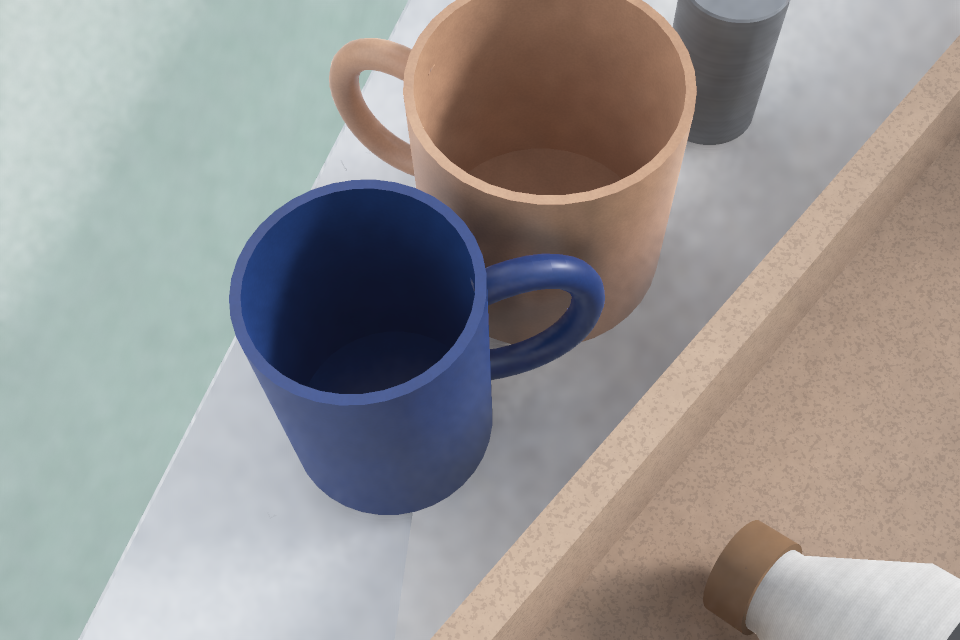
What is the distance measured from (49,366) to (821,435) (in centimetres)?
47.5

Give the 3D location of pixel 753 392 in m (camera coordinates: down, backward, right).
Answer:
(0.024, -0.355, 0.091)

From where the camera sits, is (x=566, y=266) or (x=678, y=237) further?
(x=678, y=237)

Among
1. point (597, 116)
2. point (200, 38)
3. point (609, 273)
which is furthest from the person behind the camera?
point (200, 38)

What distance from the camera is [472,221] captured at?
309mm

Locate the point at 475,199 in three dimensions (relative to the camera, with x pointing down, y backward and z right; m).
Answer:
(-0.034, -0.297, -0.001)

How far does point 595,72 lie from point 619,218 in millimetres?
76

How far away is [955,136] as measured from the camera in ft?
1.31

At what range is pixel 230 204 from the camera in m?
0.82

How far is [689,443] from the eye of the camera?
0.33 m

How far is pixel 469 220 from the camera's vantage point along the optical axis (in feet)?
1.01

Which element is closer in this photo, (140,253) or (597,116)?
(597,116)

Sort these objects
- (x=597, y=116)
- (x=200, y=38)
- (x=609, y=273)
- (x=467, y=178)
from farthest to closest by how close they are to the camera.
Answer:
(x=200, y=38)
(x=597, y=116)
(x=609, y=273)
(x=467, y=178)

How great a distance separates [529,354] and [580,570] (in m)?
0.07

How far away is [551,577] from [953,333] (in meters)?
0.18

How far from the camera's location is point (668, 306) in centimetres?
37.4

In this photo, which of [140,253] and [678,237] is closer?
[678,237]

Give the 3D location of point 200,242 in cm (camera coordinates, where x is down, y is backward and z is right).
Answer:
(-5.7, -78.7, -20.6)

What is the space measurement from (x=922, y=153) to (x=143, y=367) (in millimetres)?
570

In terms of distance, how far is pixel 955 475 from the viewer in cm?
34.0

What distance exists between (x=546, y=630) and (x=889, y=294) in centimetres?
16.7

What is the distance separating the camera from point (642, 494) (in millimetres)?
311

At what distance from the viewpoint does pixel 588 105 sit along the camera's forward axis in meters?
0.37
